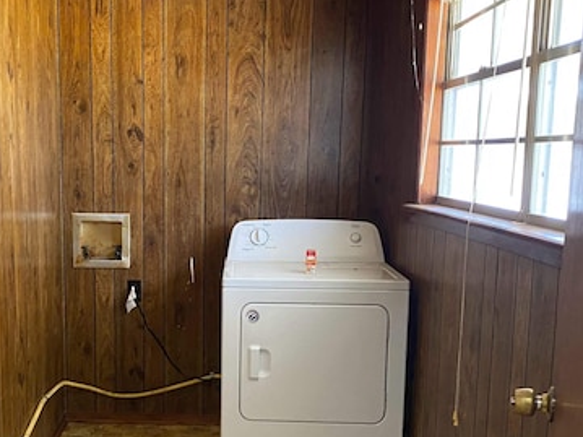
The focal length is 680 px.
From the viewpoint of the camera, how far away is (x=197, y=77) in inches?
123

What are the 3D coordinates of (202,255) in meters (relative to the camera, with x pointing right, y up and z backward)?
(-0.43, -0.18, -3.19)

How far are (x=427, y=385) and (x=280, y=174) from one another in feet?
4.03

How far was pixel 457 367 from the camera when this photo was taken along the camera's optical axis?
213cm

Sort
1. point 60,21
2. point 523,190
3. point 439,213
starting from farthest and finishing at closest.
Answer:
point 60,21
point 439,213
point 523,190

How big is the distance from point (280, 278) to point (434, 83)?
89 cm

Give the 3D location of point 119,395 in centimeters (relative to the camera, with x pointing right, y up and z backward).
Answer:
(-84, -86, -319)

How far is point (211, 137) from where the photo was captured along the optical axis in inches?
124

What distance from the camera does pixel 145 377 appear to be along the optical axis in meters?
3.22

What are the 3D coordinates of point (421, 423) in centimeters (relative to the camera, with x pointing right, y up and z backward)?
(47, -74, -248)

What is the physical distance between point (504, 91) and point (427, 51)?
20.7 inches

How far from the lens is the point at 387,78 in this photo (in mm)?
3052

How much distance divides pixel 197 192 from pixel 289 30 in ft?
2.76

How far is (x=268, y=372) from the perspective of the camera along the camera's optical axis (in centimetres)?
253

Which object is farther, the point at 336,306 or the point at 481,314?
the point at 336,306

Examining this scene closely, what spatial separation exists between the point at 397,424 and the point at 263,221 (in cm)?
104

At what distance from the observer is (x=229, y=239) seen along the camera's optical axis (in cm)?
312

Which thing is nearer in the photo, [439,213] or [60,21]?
[439,213]

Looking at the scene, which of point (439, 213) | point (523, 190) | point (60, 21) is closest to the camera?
point (523, 190)

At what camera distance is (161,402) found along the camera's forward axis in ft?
10.6

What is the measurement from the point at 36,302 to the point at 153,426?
94 cm

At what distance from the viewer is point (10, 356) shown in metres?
2.27

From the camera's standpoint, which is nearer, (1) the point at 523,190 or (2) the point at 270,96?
(1) the point at 523,190
